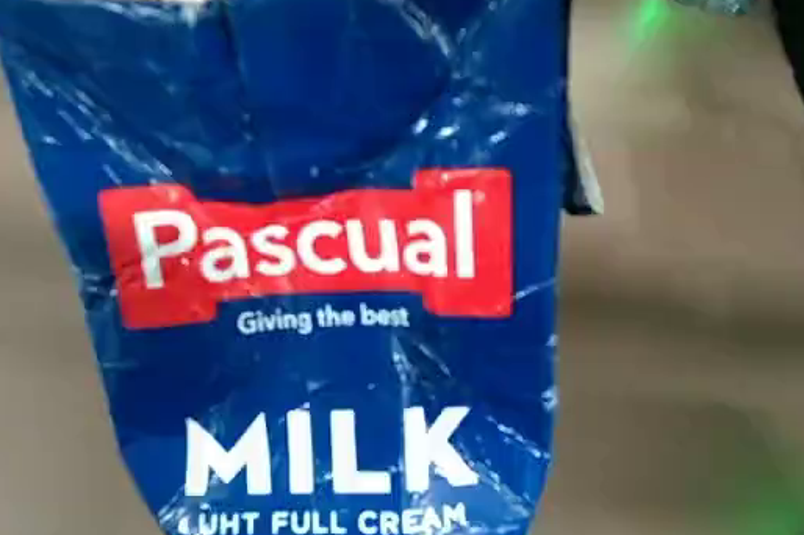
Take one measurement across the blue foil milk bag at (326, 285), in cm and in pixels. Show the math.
Actual size ≈ 6.2 cm
Edge pixels: (86, 311), (555, 261)
Size in the image = √((555 − 86)² + (311 − 261)²) = 472 px
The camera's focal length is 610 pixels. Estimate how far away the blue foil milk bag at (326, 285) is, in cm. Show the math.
Depth = focal length × actual size / size in the image = 610 × 6.2 / 472 = 8.0 cm
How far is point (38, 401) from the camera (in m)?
0.55
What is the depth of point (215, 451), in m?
0.09
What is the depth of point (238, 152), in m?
0.08
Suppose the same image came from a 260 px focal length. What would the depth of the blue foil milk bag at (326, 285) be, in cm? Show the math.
Depth = focal length × actual size / size in the image = 260 × 6.2 / 472 = 3.4 cm
